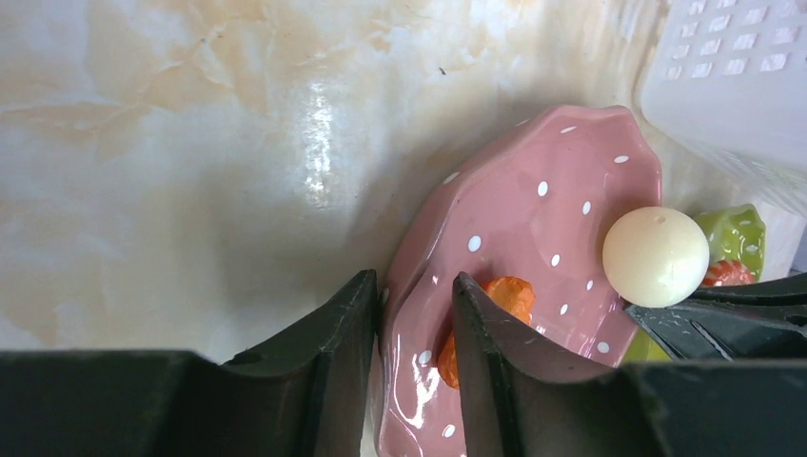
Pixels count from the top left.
Question: Lateral alignment with the egg seen at (x=657, y=245): which direction should the gripper move?
Answer: Right.

Question: Is the pink dotted plate seen at (x=517, y=216) past the 10 centimetres mark from the gripper's fingertips when measured in a straight line? (Y/N)
Answer: N.

